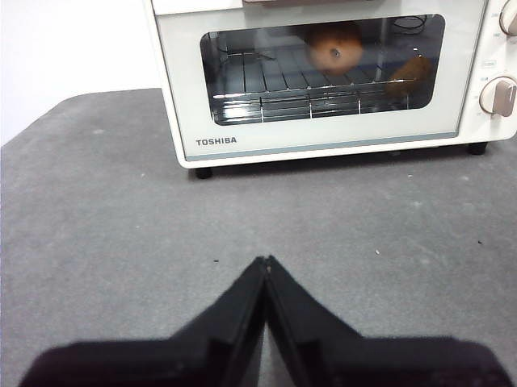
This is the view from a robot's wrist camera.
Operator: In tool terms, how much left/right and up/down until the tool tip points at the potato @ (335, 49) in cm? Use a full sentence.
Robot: The planar move that aligns the end effector with the potato @ (335, 49) is 6.4 cm right and 7.7 cm up.
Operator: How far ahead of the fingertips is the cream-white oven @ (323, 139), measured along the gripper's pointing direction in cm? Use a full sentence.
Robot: Measured along the approach axis, the fingertips are short of the cream-white oven @ (323, 139) by 27.6 cm.
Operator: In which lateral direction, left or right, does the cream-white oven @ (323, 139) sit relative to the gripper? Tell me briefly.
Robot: The cream-white oven @ (323, 139) lies to the gripper's right.
